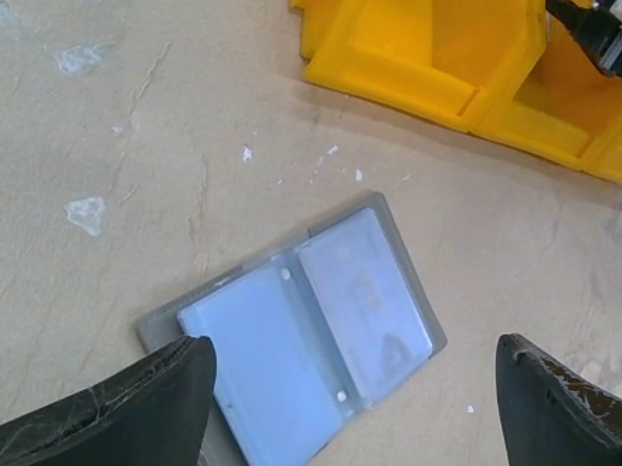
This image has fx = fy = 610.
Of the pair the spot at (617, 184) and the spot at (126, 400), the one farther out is the spot at (617, 184).
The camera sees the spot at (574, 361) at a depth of 0.44 m.
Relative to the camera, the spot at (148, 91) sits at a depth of 0.30 m.
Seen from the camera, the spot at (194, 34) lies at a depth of 0.32 m.
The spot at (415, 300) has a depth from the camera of 0.35 m.
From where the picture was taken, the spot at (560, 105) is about 0.44 m away.
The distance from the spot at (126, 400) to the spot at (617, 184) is 0.51 m.
